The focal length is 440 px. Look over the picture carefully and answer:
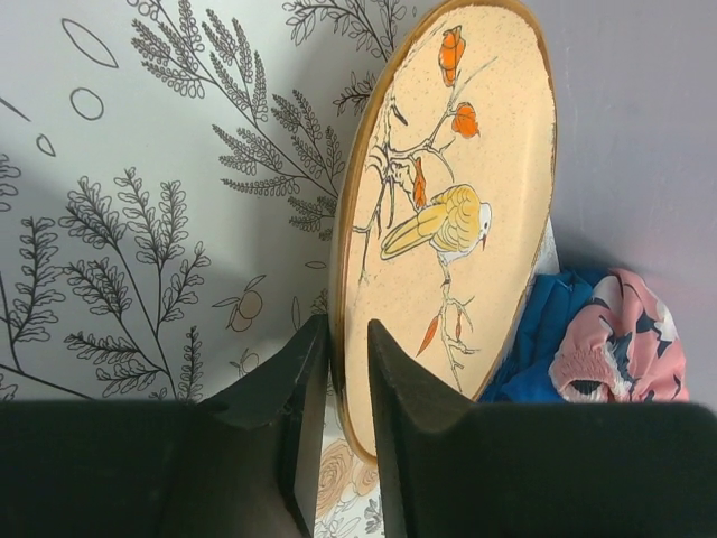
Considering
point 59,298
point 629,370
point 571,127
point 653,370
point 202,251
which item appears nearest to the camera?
point 59,298

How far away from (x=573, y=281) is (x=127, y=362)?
0.433 metres

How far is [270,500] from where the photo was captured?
0.061m

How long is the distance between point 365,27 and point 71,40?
9.2 centimetres

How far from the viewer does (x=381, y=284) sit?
0.543 feet

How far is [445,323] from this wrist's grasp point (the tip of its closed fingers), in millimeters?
83

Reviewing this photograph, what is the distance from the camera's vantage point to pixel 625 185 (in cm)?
34.4

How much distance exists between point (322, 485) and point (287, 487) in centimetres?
14.8

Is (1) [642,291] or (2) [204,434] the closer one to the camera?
(2) [204,434]

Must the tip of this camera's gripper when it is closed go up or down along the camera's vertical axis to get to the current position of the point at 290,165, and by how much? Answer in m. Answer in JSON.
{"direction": "up", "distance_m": 0.051}

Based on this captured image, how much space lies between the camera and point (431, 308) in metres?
0.203

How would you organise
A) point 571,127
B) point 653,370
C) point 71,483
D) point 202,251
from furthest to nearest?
point 653,370 > point 571,127 > point 202,251 > point 71,483

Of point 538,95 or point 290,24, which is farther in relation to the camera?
point 538,95

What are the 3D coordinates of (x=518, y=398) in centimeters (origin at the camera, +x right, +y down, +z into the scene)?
(13.0, 9.7, 33.7)

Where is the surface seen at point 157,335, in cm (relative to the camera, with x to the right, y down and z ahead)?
(-5.0, 1.6, 11.4)

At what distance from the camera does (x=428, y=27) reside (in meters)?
0.143

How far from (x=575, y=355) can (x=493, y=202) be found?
0.185 m

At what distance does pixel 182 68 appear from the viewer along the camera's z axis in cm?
10.2

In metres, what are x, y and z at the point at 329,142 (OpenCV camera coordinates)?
(-0.007, -0.043, 0.145)

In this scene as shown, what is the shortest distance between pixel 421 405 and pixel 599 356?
0.319m

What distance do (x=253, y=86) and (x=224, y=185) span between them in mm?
28

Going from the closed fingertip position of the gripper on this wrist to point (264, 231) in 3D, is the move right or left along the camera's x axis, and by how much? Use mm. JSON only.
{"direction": "left", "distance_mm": 24}

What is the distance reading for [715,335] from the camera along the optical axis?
498 mm

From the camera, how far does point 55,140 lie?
8.6 centimetres

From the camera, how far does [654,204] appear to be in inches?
13.74

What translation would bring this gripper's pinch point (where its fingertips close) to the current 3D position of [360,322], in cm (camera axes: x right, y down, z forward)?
(0.5, 0.0, 0.9)
